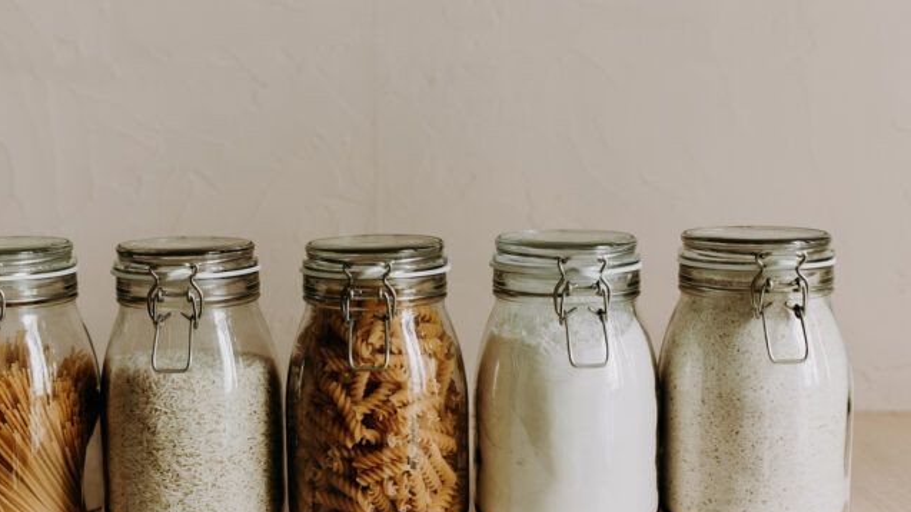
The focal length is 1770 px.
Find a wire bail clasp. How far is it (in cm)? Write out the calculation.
Pixel: (794, 308)
Endpoints: (765, 253), (790, 363)
Span in pixels = √((790 − 765)² + (363 − 253)²) = 113 px
Physical span ≈ 6.8 cm
Distance = focal length × physical span ÷ span in pixels = 1770 × 6.8 ÷ 113 = 106.5 cm
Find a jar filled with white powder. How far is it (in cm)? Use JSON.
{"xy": [565, 402], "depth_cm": 105.8}
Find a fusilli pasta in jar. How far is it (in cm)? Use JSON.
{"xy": [376, 405], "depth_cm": 105.7}
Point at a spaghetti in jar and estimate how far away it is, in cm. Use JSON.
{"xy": [6, 406], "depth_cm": 107.5}
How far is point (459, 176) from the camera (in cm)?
134.5
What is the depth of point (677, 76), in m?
1.33
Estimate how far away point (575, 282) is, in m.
1.06
